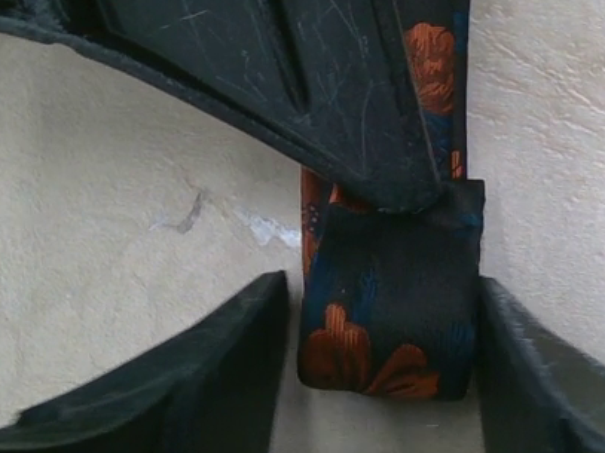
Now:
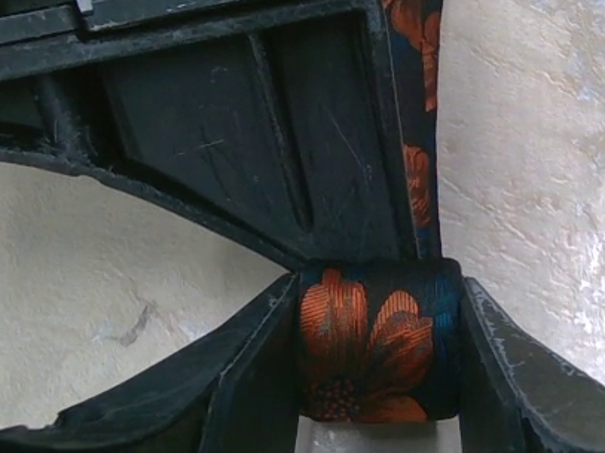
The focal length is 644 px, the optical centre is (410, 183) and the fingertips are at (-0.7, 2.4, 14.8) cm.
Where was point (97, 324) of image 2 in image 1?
[153, 213]
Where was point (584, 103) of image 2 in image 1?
out of view
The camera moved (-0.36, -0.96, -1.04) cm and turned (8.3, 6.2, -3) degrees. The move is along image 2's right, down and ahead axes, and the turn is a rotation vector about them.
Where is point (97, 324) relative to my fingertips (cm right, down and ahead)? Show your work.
Match in image 1: (153, 213)
Lens distortion: small
Without the rotation = (153, 213) rotated by (-8.3, -6.2, 3) degrees = (59, 295)
Parallax in x = 59 − 97 = -38 px
Pixels from centre = 59 − 410 = -351 px
Depth = (focal length × move right − pixels from centre × move ahead) / parallax = (644 × (-0.36) − (-351) × (-1.04)) / (-38) = (-231.84 − 365.04) / (-38) = -596.88 / (-38) = 15.7 cm
Right of the camera = (x − centre x) × depth / focal length = (97 − 410) × 15.7 / 644 = -7.6 cm
Down from the camera = (y − centre y) × depth / focal length = (324 − 183) × 15.7 / 644 = 3.4 cm
From the fingertips = (right, down, depth) − fingertips = (-7.6, 3.4, 15.7) − (-0.7, 2.4, 14.8) = (-6.9, 1.0, 0.9) cm
If I closed now, would that point be between the fingertips? no
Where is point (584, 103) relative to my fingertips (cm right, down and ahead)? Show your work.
Match in image 1: out of view, so can't triangulate
Estimated depth ≈ 20.1 cm
Right of the camera = (x − centre x) × depth / focal length = (584 − 410) × 20.1 / 644 = 5.4 cm
Down from the camera = (y − centre y) × depth / focal length = (103 − 183) × 20.1 / 644 = -2.5 cm
From the fingertips = (right, down, depth) − fingertips = (5.4, -2.5, 20.1) − (-0.7, 2.4, 14.8) = (6.1, -4.9, 5.3) cm
If I closed now, would that point be between the fingertips? no
